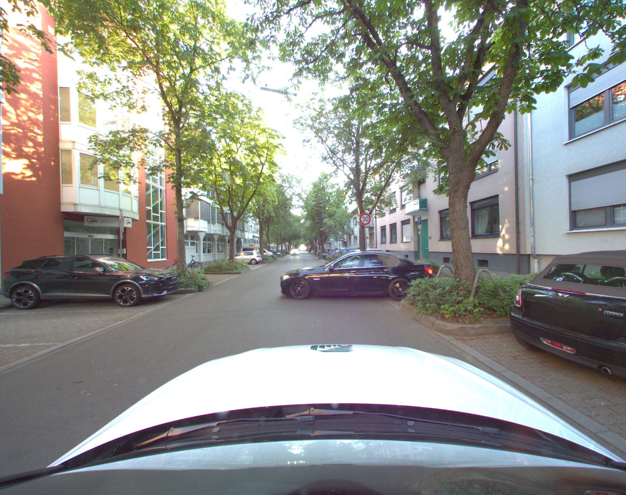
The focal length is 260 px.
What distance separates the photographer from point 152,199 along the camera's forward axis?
20.8 metres

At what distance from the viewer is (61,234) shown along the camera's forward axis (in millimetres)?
12503

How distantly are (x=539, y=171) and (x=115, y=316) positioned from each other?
1450 centimetres

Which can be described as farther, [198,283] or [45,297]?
[198,283]

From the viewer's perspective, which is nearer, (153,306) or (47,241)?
(153,306)

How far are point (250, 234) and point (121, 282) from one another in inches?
1822

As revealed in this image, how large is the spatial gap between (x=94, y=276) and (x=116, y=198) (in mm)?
8124

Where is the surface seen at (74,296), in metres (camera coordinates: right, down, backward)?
(-6.90, 1.39, -7.92)

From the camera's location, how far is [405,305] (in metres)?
5.94

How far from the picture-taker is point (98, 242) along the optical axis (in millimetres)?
16790

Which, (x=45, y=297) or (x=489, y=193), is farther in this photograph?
(x=489, y=193)

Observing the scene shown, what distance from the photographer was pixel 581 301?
2656mm

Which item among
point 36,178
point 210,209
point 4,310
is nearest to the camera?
point 4,310

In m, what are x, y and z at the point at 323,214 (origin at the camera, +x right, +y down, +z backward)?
(1.77, -5.31, -41.27)

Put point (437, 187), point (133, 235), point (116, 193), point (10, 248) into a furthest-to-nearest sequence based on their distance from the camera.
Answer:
point (133, 235), point (116, 193), point (10, 248), point (437, 187)

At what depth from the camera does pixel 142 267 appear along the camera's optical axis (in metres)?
9.58

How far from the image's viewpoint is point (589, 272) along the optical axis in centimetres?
285

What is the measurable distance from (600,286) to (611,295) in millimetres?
141

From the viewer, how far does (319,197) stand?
35.9 meters

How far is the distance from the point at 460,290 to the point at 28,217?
1573cm

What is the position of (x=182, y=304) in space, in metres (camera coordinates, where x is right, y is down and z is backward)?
(-3.89, 1.68, -8.00)

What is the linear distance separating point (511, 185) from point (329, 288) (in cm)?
933

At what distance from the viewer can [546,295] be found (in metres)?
3.00
